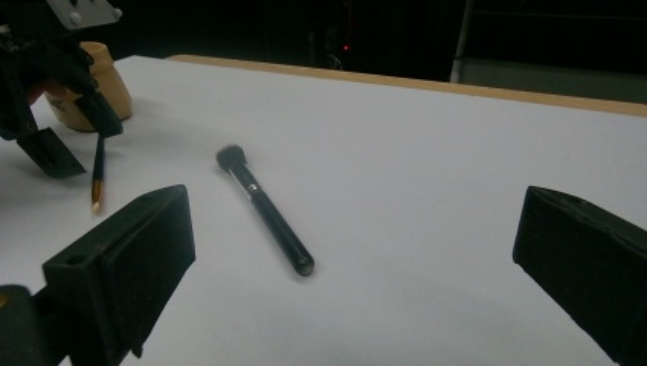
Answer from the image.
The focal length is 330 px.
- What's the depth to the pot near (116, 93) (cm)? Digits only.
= 35.9
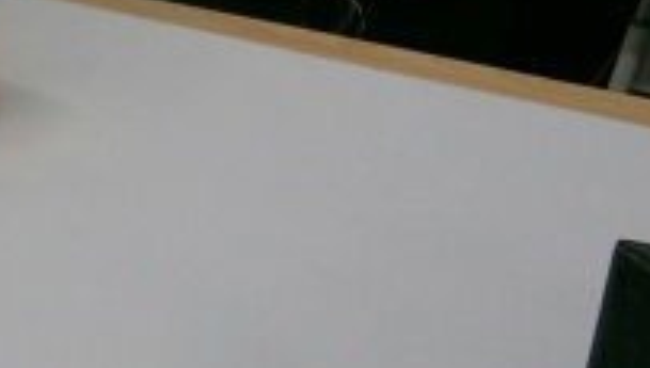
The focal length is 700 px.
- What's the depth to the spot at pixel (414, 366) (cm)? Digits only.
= 23.0
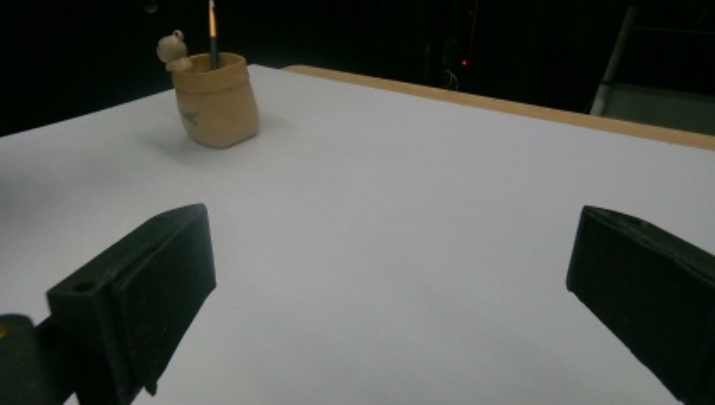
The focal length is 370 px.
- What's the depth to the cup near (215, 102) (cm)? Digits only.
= 34.4
